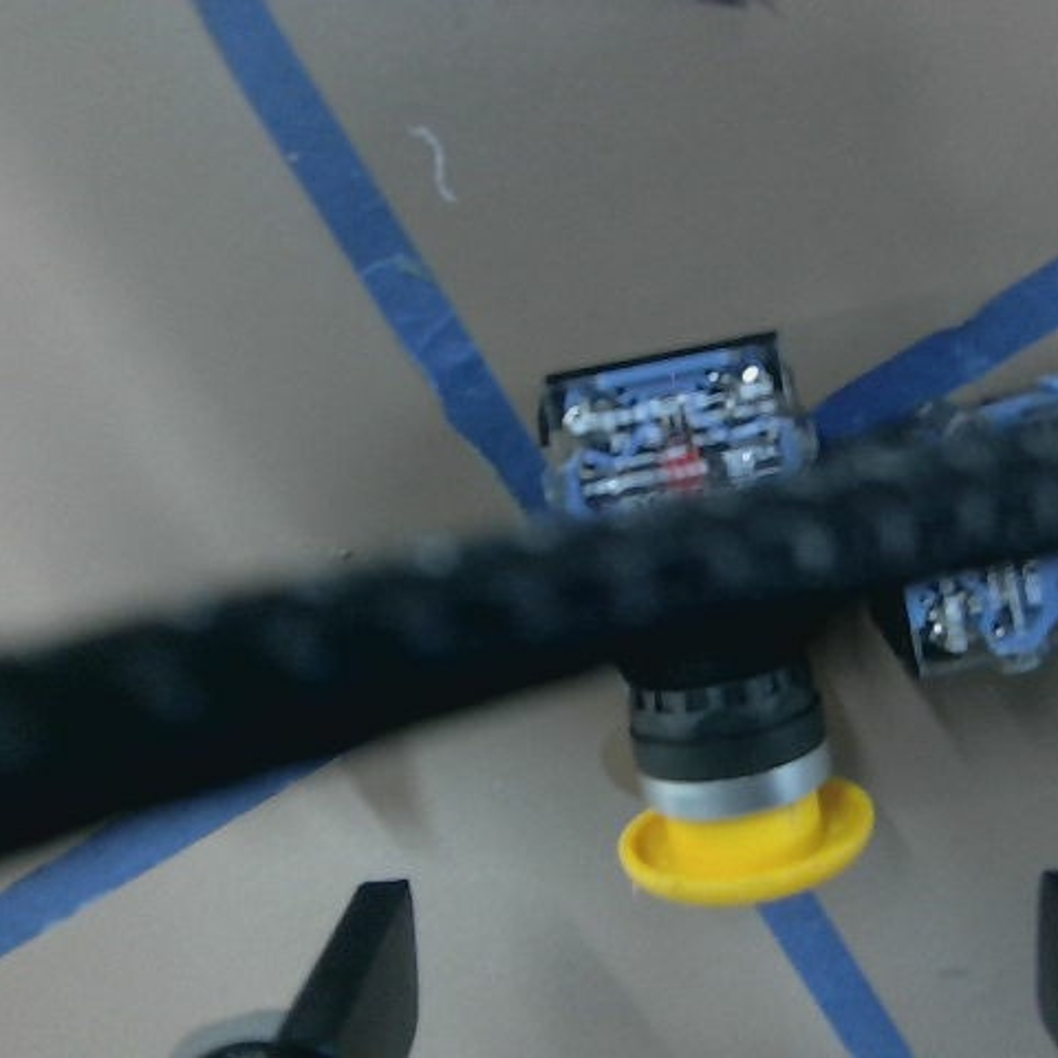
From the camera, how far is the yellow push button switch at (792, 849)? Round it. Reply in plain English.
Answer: The camera's distance to the yellow push button switch at (792, 849) comes out to 0.15 m.
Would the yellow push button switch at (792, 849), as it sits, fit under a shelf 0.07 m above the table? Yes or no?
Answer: yes
